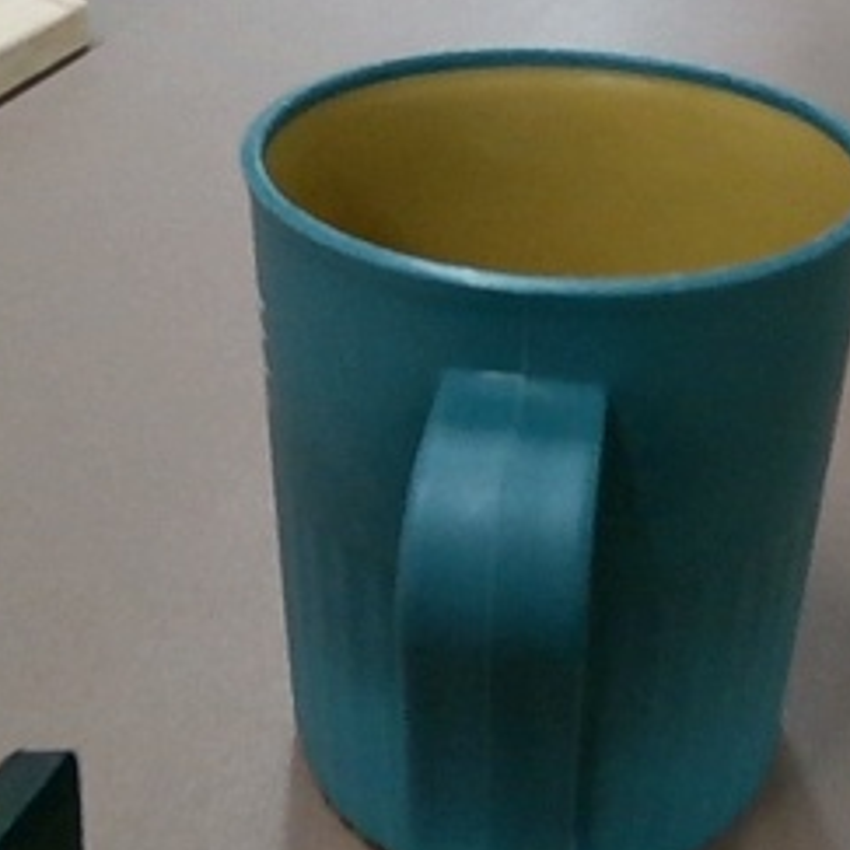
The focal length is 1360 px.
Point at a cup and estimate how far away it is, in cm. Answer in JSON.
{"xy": [652, 239], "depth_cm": 21.1}
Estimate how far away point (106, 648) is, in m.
0.218
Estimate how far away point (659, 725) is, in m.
0.169
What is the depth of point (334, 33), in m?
0.532
